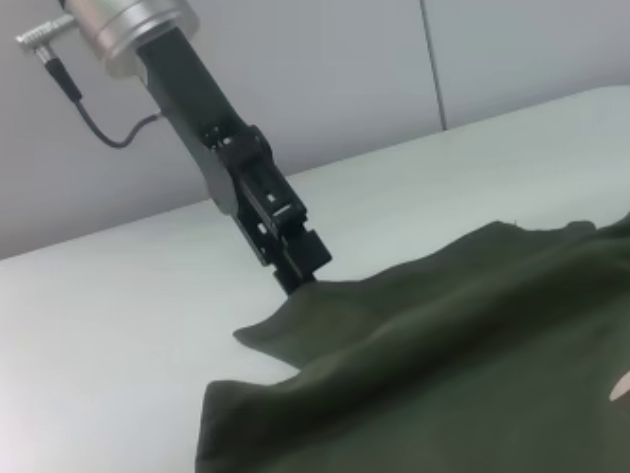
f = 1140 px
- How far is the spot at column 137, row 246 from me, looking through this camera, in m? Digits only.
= 0.826
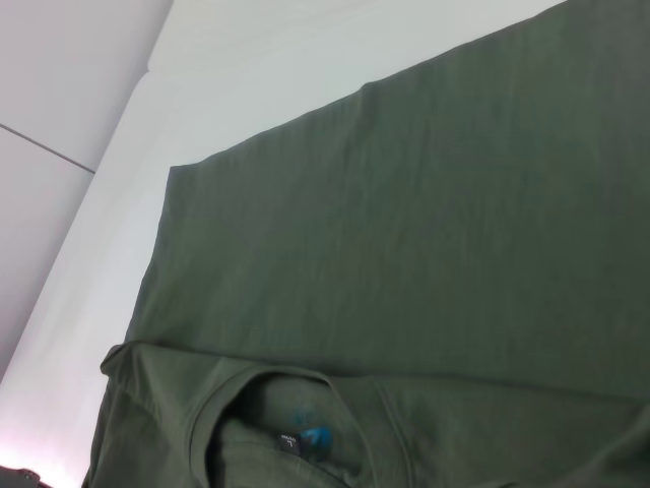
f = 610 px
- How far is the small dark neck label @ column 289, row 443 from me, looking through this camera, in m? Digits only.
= 0.389
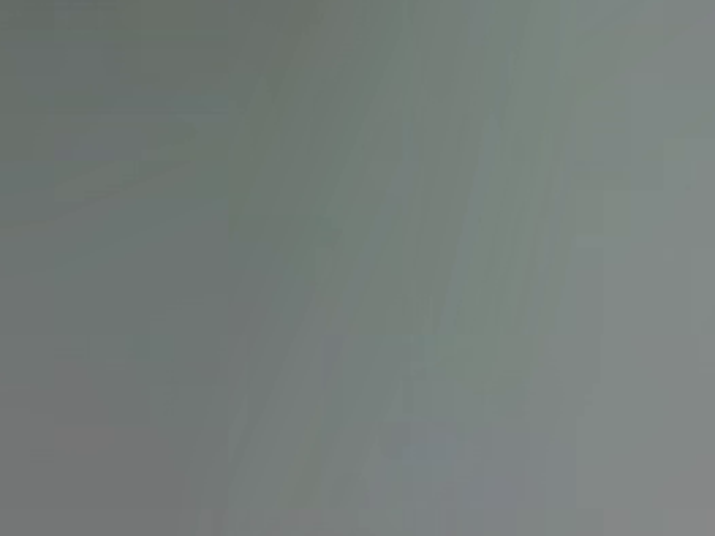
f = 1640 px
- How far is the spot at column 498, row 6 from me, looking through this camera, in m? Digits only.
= 0.582
